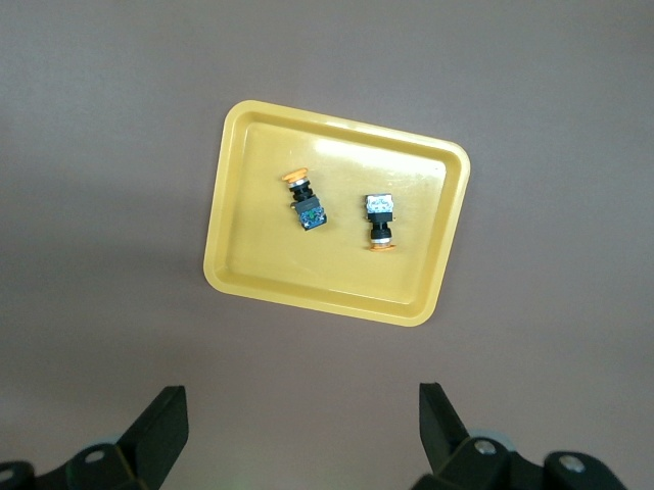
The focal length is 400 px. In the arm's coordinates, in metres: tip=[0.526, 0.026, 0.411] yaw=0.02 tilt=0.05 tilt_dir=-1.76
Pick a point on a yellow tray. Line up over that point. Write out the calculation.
Yellow tray: pixel (262, 257)
Where the gripper would land: (322, 239)
Error right in the picture ~ -0.088 m
Error up in the picture ~ -0.025 m
Picture right, in the arm's axes = (cos(yaw), sin(yaw)) = (cos(0.02), sin(0.02)) = (1.000, 0.020)
Picture up, in the arm's axes = (-sin(yaw), cos(yaw)) = (-0.020, 1.000)
Move = error right * picture right + error up * picture up = -0.088 * (1.000, 0.020) + (-0.025) * (-0.020, 1.000) = (-0.087, -0.027) m
Goal = tip + move = (0.526, 0.026) + (-0.087, -0.027) = (0.439, -0.001) m
Length of the move = sqrt((-0.087)**2 + (-0.027)**2) = 0.091 m
Lined up before the move (within 0.02 m)? 0.091 >= 0.02, so no
